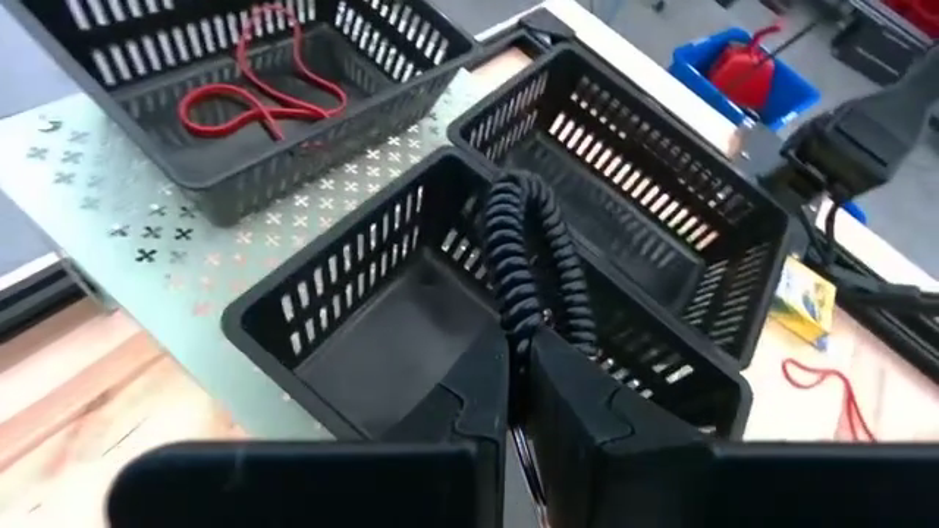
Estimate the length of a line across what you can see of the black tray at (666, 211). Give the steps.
Actual span ≈ 15.2 cm
Edges: (505, 84), (772, 293)
Span in the image = √((772 - 505)² + (293 - 84)²) = 339 px
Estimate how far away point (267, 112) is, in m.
0.235
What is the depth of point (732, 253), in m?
0.262
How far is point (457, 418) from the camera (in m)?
0.064
